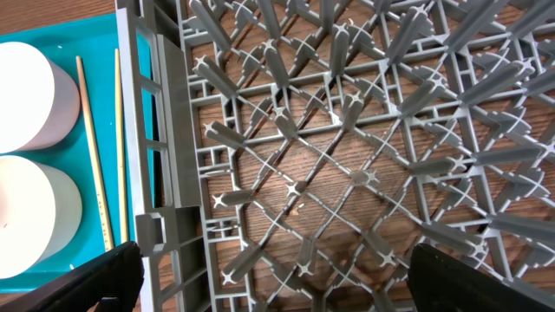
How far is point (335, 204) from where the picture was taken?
27.0 cm

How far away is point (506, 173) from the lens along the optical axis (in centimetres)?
23.6

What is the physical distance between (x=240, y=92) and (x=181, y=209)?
0.125 metres

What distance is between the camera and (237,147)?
271 millimetres

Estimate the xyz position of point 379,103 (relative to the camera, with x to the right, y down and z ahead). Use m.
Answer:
(0.101, -0.049, 0.271)

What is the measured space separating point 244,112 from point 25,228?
0.785 ft

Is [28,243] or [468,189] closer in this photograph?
[468,189]

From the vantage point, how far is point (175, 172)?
24.1 cm

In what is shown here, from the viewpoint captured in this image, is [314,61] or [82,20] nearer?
[314,61]

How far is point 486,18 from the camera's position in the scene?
0.203 metres

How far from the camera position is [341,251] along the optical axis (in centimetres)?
26.5

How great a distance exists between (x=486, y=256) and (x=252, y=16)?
30.6 cm

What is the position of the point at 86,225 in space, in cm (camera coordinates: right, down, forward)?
(-21.1, 8.0, 31.2)

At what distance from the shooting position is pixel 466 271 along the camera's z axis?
7.1 centimetres

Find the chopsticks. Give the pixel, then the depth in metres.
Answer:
(96, 156), 0.315 metres

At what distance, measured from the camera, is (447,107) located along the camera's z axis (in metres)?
0.251

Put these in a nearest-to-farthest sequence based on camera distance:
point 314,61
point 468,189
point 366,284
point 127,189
point 468,189, point 366,284, point 314,61, point 127,189

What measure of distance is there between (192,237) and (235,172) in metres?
0.073
